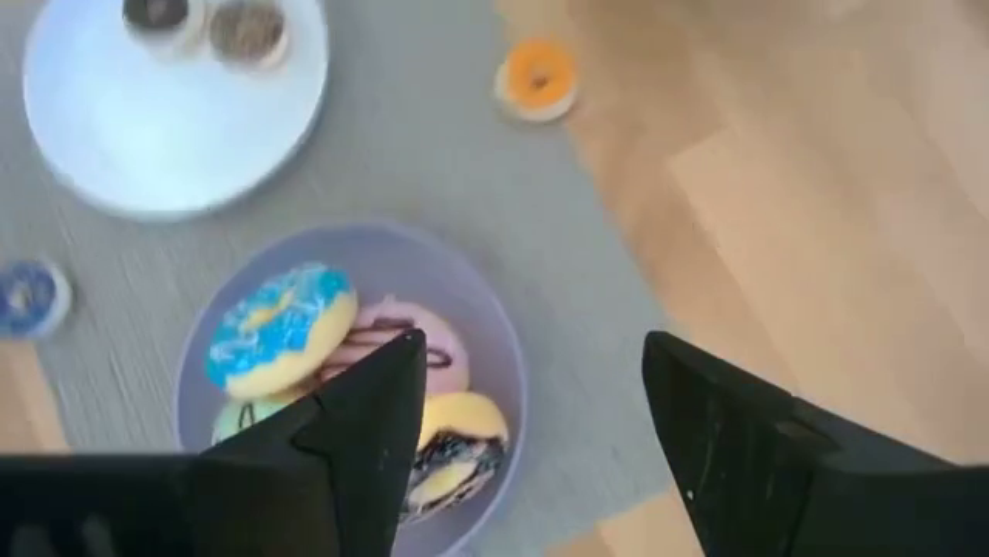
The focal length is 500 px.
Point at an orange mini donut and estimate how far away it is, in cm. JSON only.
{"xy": [536, 71], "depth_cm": 30.8}
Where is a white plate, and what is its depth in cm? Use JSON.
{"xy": [166, 133], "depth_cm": 33.3}
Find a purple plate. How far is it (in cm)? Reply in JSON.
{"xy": [396, 262], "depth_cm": 30.5}
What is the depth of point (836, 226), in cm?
30.3
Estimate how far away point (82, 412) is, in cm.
31.4
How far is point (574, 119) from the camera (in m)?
0.32
